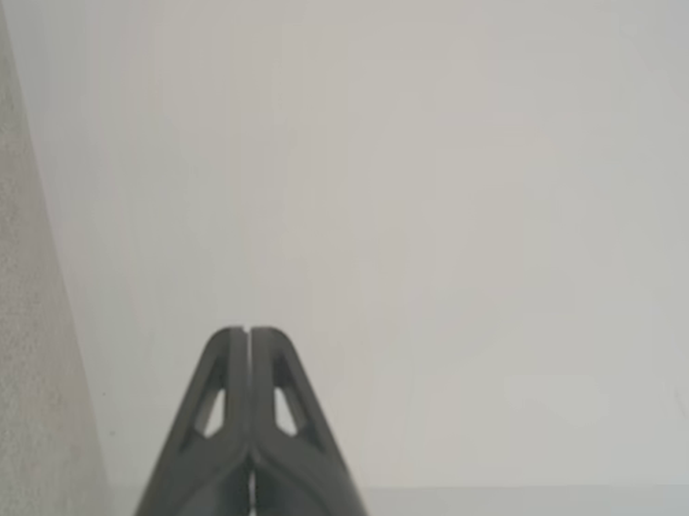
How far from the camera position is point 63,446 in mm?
423

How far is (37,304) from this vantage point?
39.0 centimetres

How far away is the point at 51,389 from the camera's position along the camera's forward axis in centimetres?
40.0

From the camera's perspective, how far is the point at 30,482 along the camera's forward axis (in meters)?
0.355

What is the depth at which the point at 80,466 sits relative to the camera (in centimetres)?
45.3

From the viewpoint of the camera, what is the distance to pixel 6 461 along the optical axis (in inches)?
12.58
